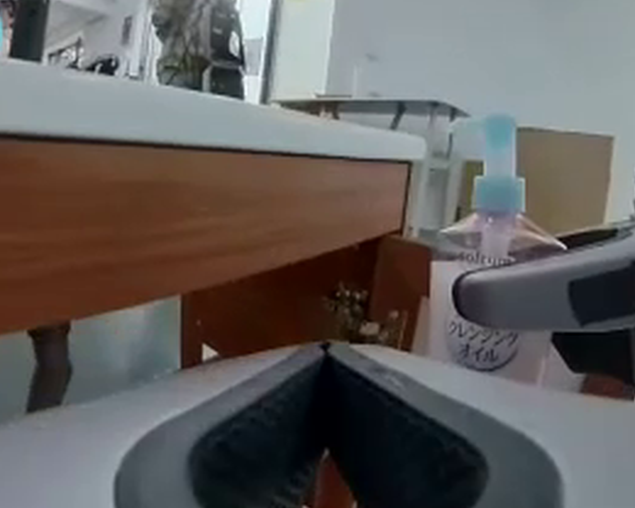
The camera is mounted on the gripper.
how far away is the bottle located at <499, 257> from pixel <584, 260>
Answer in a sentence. The distance is about 4.8 cm.
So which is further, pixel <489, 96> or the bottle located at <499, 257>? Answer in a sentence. Pixel <489, 96> is further away.
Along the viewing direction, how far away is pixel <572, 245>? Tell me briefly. 18.6 cm from the camera.
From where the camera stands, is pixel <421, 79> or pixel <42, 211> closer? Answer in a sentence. It looks like pixel <42, 211> is nearer.
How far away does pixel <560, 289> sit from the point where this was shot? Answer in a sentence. I'd estimate 13.7 cm.
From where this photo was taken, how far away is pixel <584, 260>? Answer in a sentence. That's 13.3 cm.
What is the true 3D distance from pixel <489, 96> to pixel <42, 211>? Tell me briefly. Somewhere around 242.4 cm.
